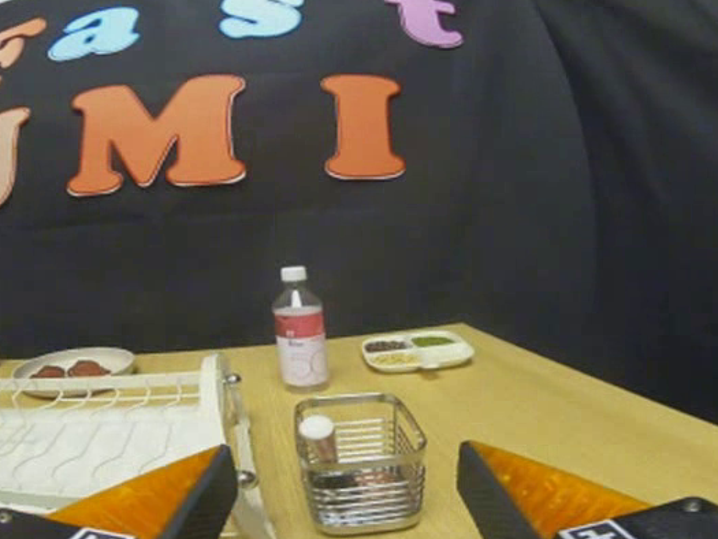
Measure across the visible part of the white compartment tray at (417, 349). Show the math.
Real span: about 16.7 cm
Edges: (363, 355), (473, 347)
Apparent span = sqrt((473 - 363)^2 + (355 - 347)^2) = 110 px
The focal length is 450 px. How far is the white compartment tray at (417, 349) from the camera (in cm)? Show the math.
Distance = focal length * real span / apparent span = 450 * 16.7 / 110 = 68.3 cm
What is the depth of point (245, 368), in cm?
67.0
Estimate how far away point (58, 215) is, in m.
0.73
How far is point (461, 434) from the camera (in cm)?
39.9
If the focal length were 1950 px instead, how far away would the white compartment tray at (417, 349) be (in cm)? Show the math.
Distance = focal length * real span / apparent span = 1950 * 16.7 / 110 = 296.0 cm
